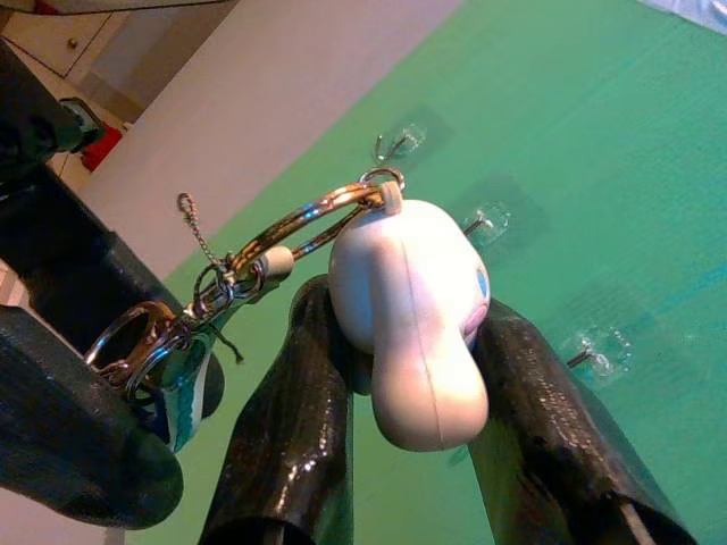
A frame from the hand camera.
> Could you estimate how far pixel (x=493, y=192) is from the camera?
27.0 centimetres.
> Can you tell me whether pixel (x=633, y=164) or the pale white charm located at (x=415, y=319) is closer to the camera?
The pale white charm located at (x=415, y=319).
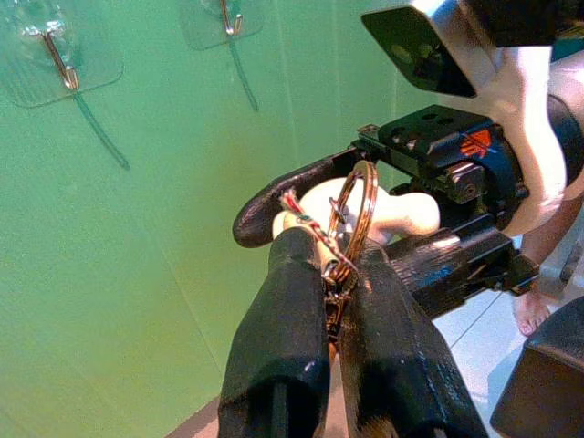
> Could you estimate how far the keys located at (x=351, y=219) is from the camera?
10.2 centimetres.
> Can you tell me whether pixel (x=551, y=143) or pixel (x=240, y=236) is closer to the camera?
Pixel (x=551, y=143).
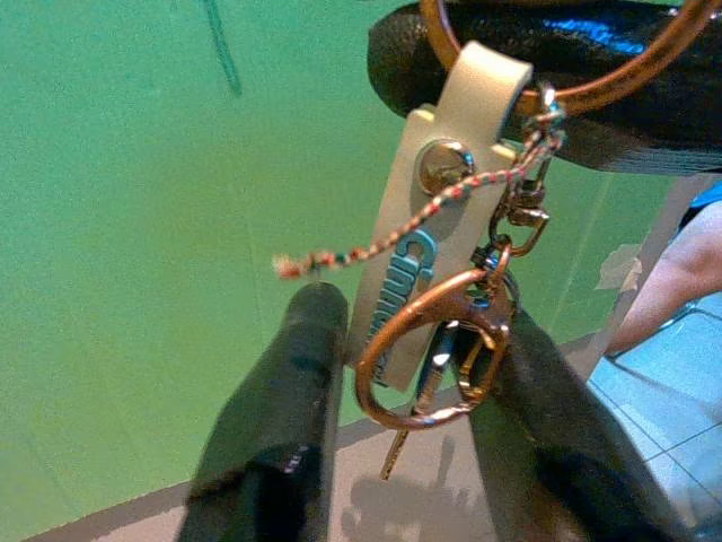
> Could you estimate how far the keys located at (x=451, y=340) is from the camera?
7.6 centimetres.
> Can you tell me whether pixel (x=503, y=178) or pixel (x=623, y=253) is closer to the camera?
Pixel (x=503, y=178).
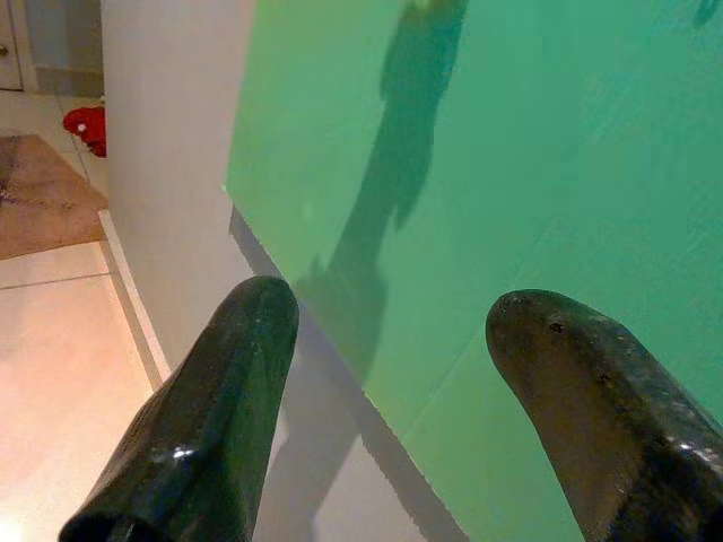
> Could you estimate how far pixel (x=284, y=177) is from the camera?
35.2 centimetres.
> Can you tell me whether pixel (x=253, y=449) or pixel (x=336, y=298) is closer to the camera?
Pixel (x=253, y=449).
